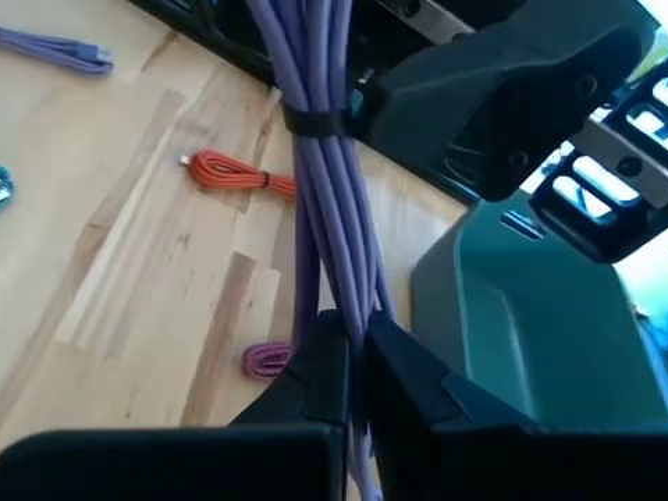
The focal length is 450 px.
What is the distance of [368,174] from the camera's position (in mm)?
504

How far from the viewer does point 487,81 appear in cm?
10.9

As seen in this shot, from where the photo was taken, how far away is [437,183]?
22.60 inches

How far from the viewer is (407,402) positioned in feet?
0.218

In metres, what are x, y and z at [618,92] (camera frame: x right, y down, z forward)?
(0.080, -0.045, 0.129)

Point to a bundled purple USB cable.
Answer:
(319,181)

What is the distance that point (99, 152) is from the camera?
32.9 centimetres

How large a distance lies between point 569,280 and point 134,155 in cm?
43.5

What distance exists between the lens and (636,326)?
415 millimetres

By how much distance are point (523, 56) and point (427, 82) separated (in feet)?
0.099

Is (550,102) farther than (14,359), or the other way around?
(14,359)

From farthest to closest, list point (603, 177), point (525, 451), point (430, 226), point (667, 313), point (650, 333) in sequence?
point (667, 313) > point (650, 333) > point (430, 226) > point (603, 177) > point (525, 451)

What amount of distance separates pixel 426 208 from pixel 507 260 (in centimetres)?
10.8

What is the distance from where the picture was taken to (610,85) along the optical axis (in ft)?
0.402

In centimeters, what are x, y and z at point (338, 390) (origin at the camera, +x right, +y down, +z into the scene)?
(0.1, 2.1, 6.7)

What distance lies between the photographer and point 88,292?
0.908 ft

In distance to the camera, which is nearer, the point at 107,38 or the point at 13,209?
the point at 13,209

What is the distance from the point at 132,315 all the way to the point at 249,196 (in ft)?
0.489
